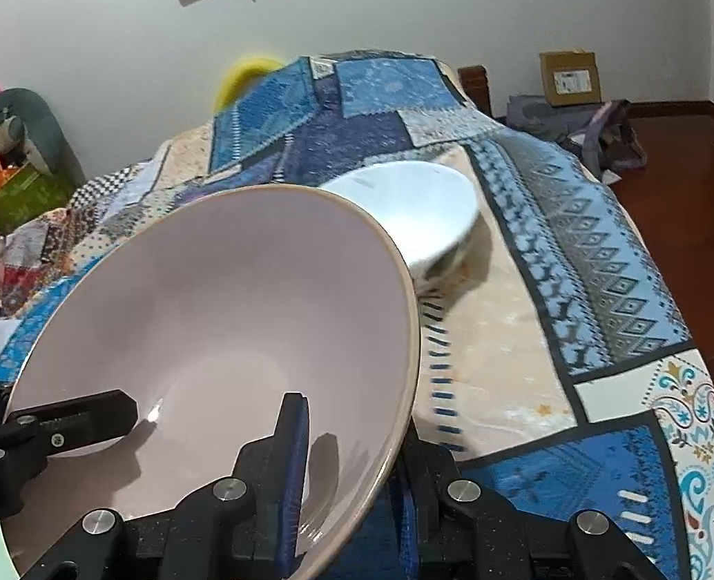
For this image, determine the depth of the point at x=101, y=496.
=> 5.1in, roughly.
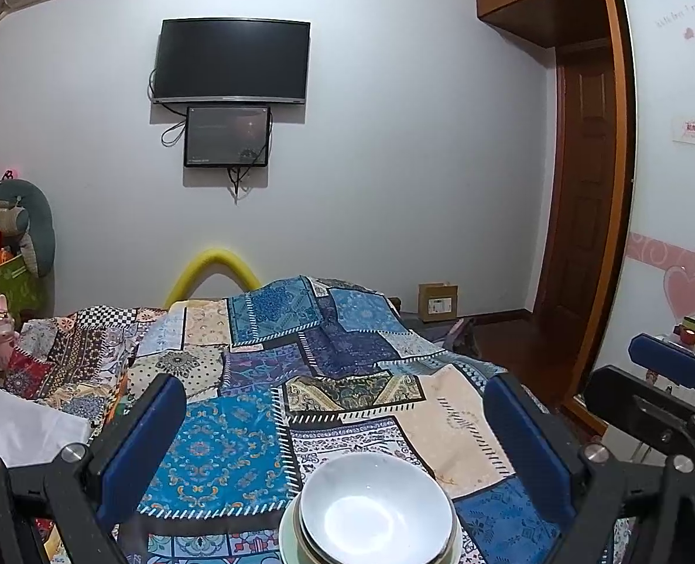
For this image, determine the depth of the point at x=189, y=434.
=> 18.5in, roughly.
